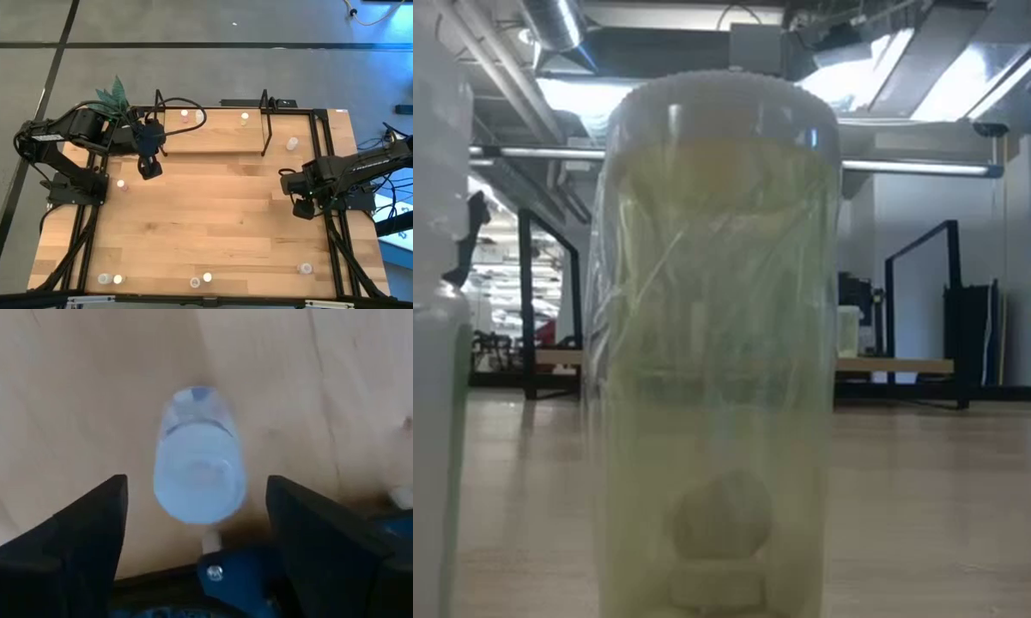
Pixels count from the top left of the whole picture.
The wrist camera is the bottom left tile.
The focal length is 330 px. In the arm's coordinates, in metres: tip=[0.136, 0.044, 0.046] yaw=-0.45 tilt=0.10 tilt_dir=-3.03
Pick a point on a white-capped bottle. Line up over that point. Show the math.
White-capped bottle: at (198, 460)
Going straight down, the gripper lands at: (201, 486)
Error right in the picture ≈ -0.002 m
Error up in the picture ≈ 0.010 m
Picture right, in the arm's axes = (cos(yaw), sin(yaw)) = (cos(-0.45), sin(-0.45)) = (0.900, -0.435)
Picture up, in the arm's axes = (-sin(yaw), cos(yaw)) = (0.435, 0.900)
Move = error right × picture right + error up × picture up = -0.002 × (0.900, -0.435) + 0.010 × (0.435, 0.900) = (0.003, 0.010) m
Goal = tip + move = (0.136, 0.044) + (0.003, 0.010) = (0.139, 0.054) m
Length of the move = √(0.003² + 0.010²) = 0.010 m
Already lined up (within 0.02 m)? 0.010 < 0.02, so yes
